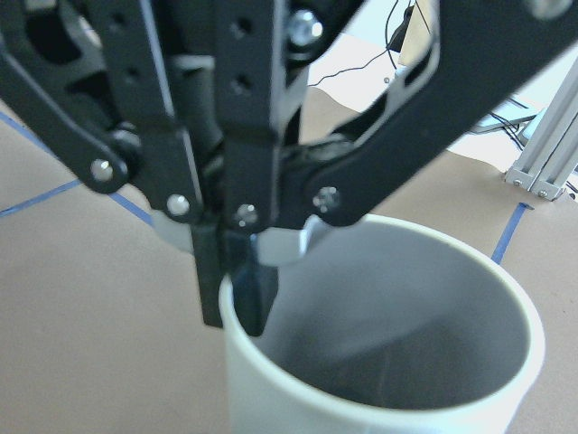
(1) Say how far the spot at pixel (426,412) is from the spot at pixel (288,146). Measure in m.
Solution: about 0.068 m
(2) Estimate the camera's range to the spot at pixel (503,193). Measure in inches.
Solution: about 21.4 in
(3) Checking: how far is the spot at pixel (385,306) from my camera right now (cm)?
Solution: about 16.4 cm
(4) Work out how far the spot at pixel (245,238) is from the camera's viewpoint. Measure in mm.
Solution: about 108 mm
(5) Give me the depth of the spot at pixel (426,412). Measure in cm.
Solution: about 8.9 cm
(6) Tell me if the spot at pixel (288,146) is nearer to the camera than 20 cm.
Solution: yes
